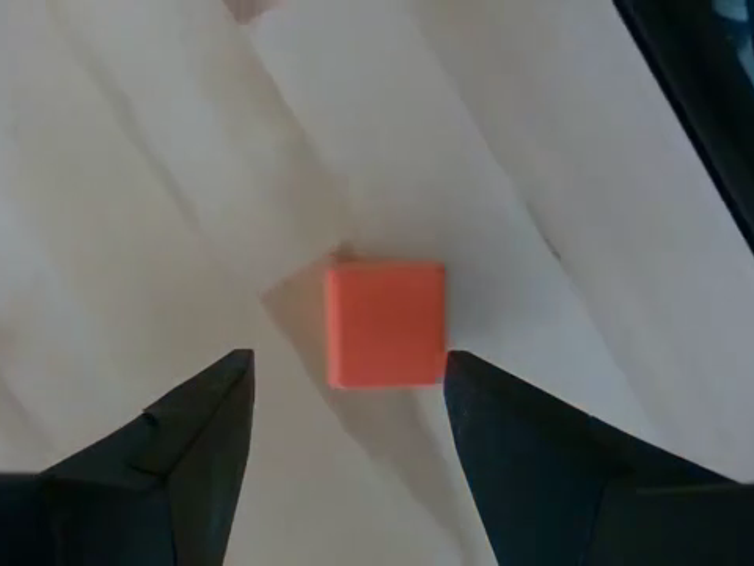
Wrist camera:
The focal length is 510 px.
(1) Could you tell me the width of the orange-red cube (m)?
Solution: 0.031
